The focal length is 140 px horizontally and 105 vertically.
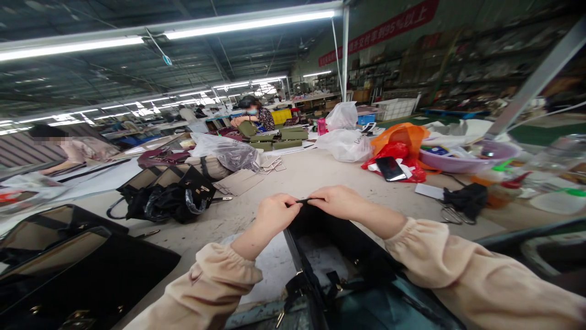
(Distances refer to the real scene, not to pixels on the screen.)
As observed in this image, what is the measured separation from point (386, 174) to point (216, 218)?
30.45 inches

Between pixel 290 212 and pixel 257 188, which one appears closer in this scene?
pixel 290 212

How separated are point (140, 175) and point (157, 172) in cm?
6.4

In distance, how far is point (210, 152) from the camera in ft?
2.41

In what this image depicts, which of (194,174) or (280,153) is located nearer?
(194,174)

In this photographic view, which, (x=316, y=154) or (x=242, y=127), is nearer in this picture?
(x=316, y=154)

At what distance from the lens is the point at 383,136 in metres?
0.69

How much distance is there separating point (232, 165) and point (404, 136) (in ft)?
3.26

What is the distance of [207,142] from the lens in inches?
29.80

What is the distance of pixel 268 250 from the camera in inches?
16.96

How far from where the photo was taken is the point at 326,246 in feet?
1.36

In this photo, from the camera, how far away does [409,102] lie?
3420mm

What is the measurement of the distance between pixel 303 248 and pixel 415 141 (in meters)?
0.73

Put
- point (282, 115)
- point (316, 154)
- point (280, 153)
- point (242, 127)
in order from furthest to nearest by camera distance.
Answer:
point (282, 115), point (242, 127), point (280, 153), point (316, 154)

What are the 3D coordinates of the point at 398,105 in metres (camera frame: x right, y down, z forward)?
(2.542, -1.969, 3.290)

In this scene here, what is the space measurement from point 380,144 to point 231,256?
31.47 inches

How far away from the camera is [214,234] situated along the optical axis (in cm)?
51.7

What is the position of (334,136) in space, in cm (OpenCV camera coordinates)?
(28.3, -26.6, 87.6)

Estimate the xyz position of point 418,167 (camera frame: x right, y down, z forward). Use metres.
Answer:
(0.576, -0.011, 0.627)

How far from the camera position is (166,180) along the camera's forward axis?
60.0 cm

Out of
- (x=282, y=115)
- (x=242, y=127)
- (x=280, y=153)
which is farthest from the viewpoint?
(x=282, y=115)

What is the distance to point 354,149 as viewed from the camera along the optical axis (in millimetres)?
735

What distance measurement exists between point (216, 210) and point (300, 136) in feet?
3.26
